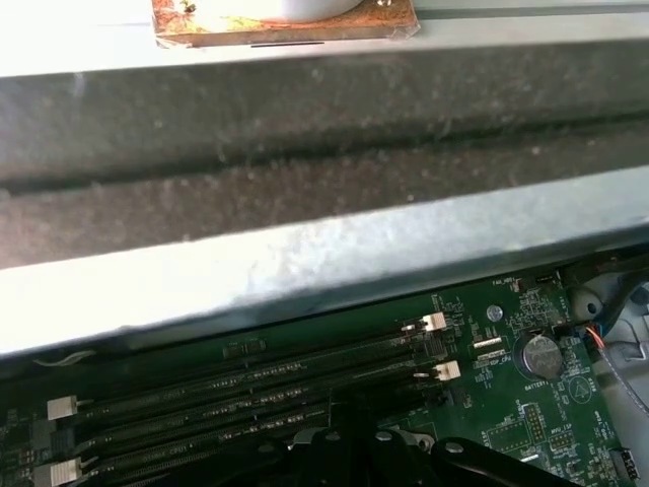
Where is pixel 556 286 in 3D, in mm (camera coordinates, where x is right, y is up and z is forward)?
(119, -20, 205)

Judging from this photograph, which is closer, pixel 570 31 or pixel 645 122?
pixel 645 122

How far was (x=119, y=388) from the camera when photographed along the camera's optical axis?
0.502 ft

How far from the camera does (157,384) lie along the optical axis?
158mm

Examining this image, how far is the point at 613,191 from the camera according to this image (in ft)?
0.117

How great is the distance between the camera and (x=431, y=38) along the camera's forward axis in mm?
258

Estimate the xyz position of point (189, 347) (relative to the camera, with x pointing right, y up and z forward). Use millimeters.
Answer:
(-56, -41, 164)

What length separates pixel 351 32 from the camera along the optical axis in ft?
0.799

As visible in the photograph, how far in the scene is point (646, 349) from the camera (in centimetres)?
21.6

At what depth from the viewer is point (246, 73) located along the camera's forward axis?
29 mm

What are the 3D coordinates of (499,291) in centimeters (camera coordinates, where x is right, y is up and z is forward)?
(8.6, -2.2, 19.7)

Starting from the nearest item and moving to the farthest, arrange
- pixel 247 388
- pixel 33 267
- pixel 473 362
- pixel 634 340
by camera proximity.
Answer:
pixel 33 267
pixel 247 388
pixel 473 362
pixel 634 340

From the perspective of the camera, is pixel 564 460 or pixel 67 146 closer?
pixel 67 146

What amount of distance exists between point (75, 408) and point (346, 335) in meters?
0.106

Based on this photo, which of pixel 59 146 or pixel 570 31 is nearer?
pixel 59 146

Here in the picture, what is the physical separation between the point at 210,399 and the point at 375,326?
0.076 meters

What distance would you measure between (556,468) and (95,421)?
195 millimetres

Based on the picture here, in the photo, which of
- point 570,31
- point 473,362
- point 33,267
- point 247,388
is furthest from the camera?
point 570,31

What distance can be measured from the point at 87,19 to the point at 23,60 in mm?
40

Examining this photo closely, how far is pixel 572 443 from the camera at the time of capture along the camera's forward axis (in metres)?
0.183

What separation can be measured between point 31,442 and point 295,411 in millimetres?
97

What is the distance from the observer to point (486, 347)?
0.188 metres
